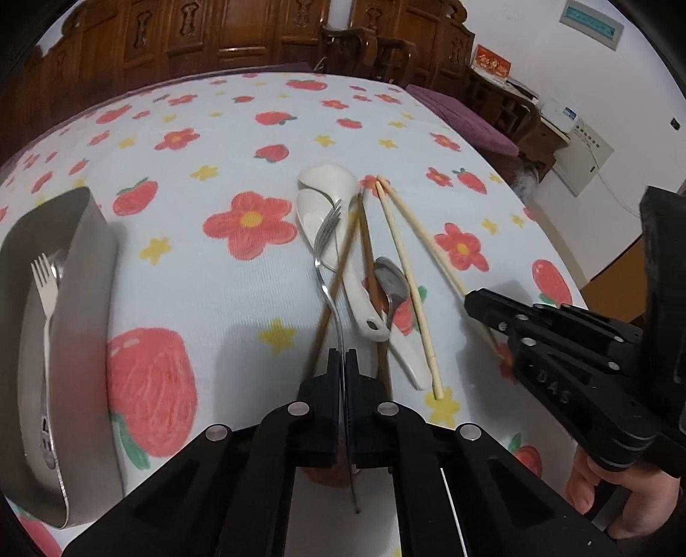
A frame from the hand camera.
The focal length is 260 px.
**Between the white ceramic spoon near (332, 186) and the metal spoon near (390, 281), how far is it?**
3.3 in

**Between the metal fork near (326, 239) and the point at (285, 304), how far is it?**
2.1 in

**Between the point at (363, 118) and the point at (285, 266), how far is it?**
11.4 in

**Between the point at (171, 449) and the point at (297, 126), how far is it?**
13.3 in

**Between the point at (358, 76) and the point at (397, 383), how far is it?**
28.7 in

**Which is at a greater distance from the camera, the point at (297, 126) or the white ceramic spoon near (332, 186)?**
the point at (297, 126)

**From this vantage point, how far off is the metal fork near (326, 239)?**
7.0 in

